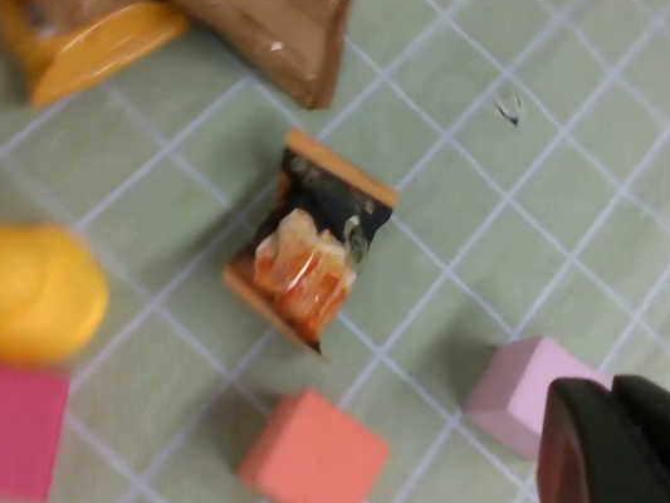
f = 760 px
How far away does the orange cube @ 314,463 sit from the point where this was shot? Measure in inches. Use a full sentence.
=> Measured from the camera, the orange cube @ 314,463 is 10.4 inches away.
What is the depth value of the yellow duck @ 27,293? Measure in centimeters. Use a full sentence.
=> Measured from the camera, the yellow duck @ 27,293 is 25.0 centimeters away.
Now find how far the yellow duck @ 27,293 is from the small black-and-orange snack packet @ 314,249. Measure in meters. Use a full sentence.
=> A string stretched from the small black-and-orange snack packet @ 314,249 to the yellow duck @ 27,293 would measure 0.107 meters.
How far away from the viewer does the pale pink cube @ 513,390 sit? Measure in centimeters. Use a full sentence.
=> From the viewpoint of this photo, the pale pink cube @ 513,390 is 30.3 centimeters away.
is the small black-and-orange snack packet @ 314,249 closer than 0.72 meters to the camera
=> yes
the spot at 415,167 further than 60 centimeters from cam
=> no
